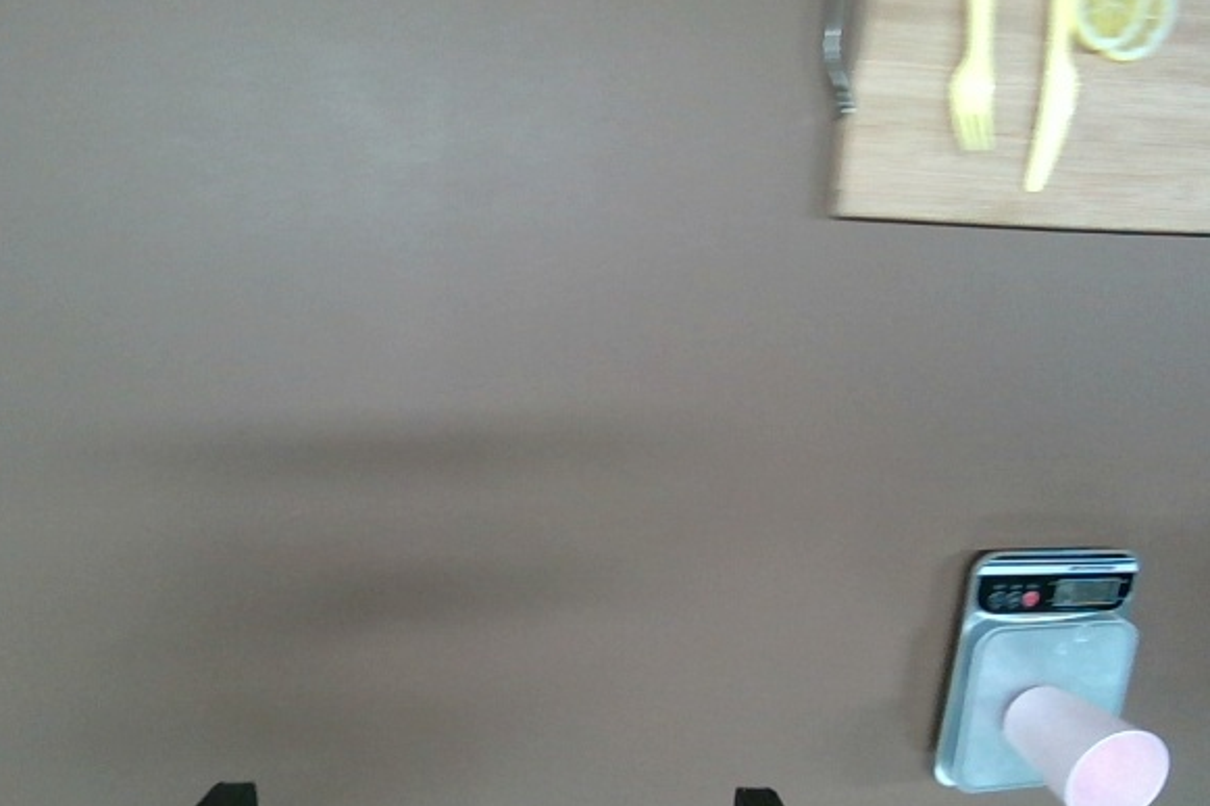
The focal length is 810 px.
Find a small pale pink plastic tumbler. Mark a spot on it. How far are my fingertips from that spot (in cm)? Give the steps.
Where the fingertips would meet: at (499, 805), depth ≈ 16.4 cm
Small pale pink plastic tumbler: at (1106, 767), depth ≈ 56.0 cm
Forward = object depth − fingertip depth = 56.0 − 16.4 = 39.6 cm
Right of the fingertips ≈ 40.0 cm
Down from the fingertips ≈ 12.5 cm
Distance = √(forward² + right² + down²) = √(39.6² + 40.0² + 12.5²) = 57.7 cm
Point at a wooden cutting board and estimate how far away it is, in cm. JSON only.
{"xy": [1133, 167], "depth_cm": 54.8}
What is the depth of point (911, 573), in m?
0.617
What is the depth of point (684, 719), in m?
0.619
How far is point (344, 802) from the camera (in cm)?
58.9
